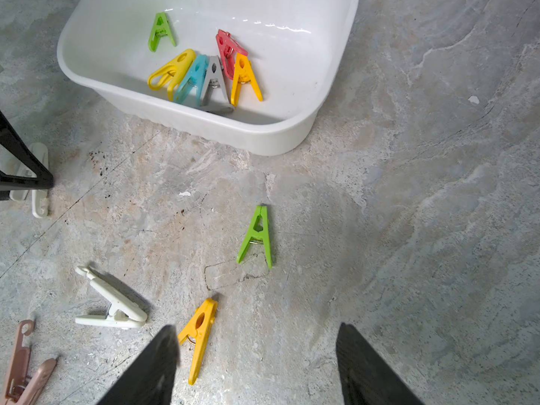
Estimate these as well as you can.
Question: i need the depth for pixel (x=144, y=274)
(A) 12.2 inches (B) 8.5 inches (C) 5.9 inches (D) 4.2 inches
Answer: B

Question: i need the depth for pixel (x=473, y=283)
(A) 4.0 inches (B) 8.0 inches
Answer: B

Question: i need the depth for pixel (x=76, y=73)
(A) 5.1 inches (B) 12.7 inches (C) 3.2 inches (D) 8.0 inches
Answer: D

